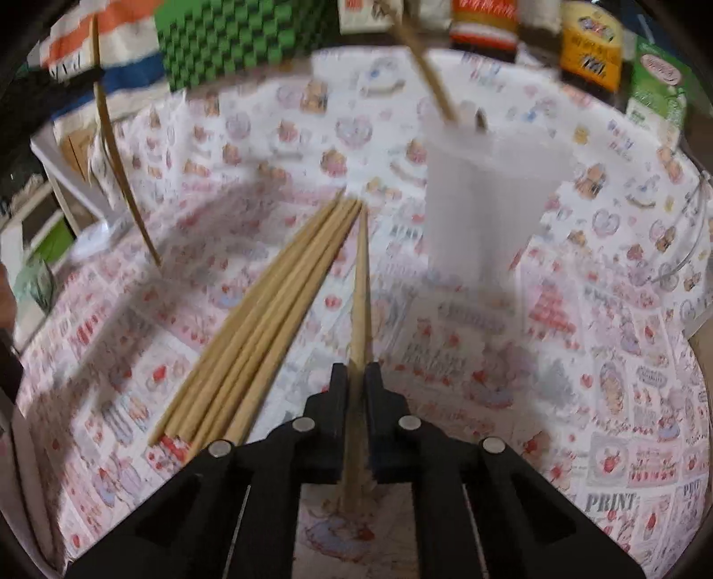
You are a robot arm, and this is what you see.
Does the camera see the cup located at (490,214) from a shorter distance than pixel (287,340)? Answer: Yes.
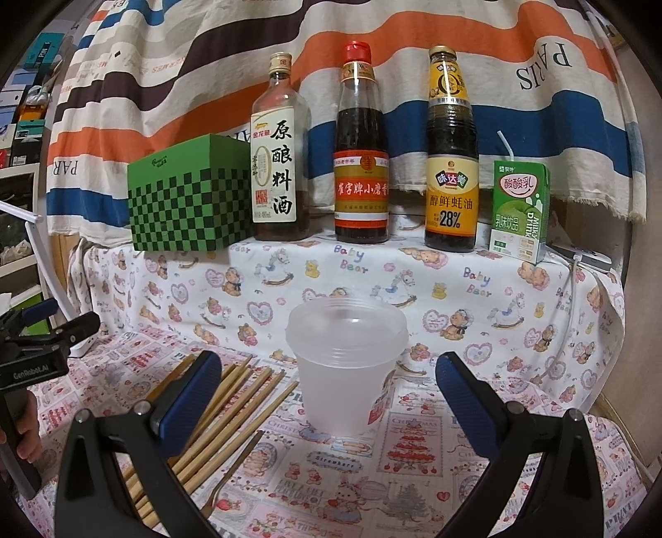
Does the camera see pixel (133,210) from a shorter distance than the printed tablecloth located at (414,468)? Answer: No.
